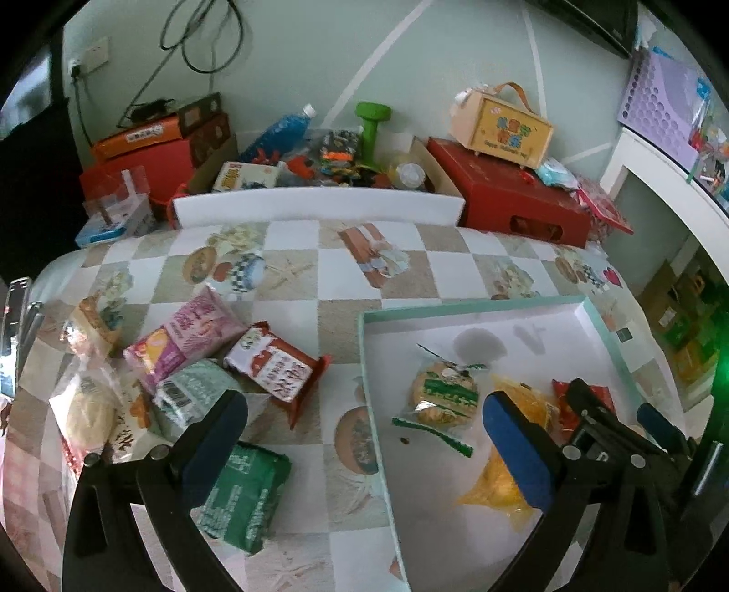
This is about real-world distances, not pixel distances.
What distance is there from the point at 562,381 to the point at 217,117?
70.3 cm

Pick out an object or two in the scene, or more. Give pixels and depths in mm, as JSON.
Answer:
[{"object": "pale green pack", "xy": [193, 393], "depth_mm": 153}, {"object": "yellow packet", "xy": [498, 477], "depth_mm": 153}, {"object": "blue bottle", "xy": [279, 130], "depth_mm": 435}, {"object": "dark green pack", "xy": [243, 493], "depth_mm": 134}, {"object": "green-striped biscuit pack", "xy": [444, 391], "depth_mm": 191}, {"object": "green dumbbell", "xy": [371, 130], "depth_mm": 481}]

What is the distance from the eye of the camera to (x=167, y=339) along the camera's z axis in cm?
17.8

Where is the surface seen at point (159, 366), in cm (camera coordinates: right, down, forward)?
(-15.3, 4.0, 16.8)

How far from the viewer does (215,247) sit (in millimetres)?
279

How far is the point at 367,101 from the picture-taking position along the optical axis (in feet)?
1.532

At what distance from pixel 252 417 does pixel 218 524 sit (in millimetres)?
79

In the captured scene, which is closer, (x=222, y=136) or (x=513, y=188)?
(x=513, y=188)

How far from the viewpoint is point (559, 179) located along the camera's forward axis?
454 millimetres

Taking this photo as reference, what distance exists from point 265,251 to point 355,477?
0.236m

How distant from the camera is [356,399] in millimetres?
208

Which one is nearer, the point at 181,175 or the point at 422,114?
the point at 181,175

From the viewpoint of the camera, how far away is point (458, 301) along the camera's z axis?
27.9cm

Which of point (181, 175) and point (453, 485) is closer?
point (453, 485)

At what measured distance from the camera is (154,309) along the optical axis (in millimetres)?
229

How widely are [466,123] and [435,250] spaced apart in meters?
0.361

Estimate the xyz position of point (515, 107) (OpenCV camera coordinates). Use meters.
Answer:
(0.305, -0.410, 0.382)

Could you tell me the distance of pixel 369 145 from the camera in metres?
0.505
